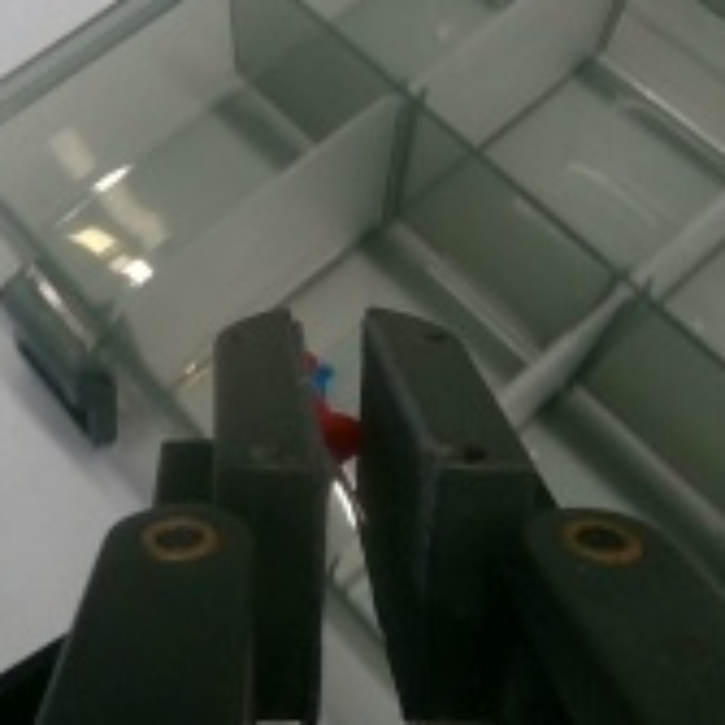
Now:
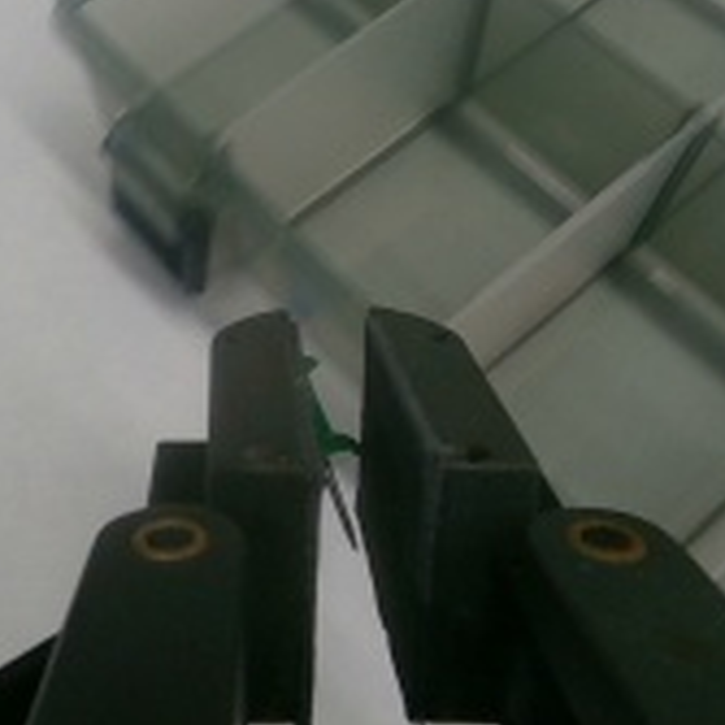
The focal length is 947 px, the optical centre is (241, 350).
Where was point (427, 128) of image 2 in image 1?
[355, 250]
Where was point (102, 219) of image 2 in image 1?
[10, 354]
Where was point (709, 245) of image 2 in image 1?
[646, 396]
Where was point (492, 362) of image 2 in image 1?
hidden
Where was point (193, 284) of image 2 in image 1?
[100, 437]
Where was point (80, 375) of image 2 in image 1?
out of view
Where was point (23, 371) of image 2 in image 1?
out of view
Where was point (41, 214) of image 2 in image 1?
out of view
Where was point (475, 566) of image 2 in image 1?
on the gripper
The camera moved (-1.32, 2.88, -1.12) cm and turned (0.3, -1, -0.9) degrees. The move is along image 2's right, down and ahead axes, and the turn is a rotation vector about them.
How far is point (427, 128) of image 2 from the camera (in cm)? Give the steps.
Match in image 1: (355, 250)
Lens distortion: small
With the camera's turn undone = (355, 250) rotated by (-0.3, 1, 0.9) degrees = (373, 257)
Disparity in y = 257 - 128 = 129 px
Pixels from centre = 257 - 350 = -93 px
Depth = (focal length · move down - pixels from centre · move ahead) / disparity = (947 · 2.88 - (-93) · (-1.12)) / 129 = (2727.36 - 104.16) / 129 = 2623.2 / 129 = 20.3 cm
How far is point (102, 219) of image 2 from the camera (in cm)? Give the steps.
Match in image 1: (10, 354)
Lens distortion: small
With the camera's turn undone = (10, 354) rotated by (-0.3, 1, 0.9) degrees = (27, 355)
Disparity in y = 355 - 219 = 136 px
Pixels from centre = 355 - 350 = 5 px
Depth = (focal length · move down - pixels from centre · move ahead) / disparity = (947 · 2.88 - 5 · (-1.12)) / 136 = (2727.36 - (-5.6)) / 136 = 2732.96 / 136 = 20.1 cm
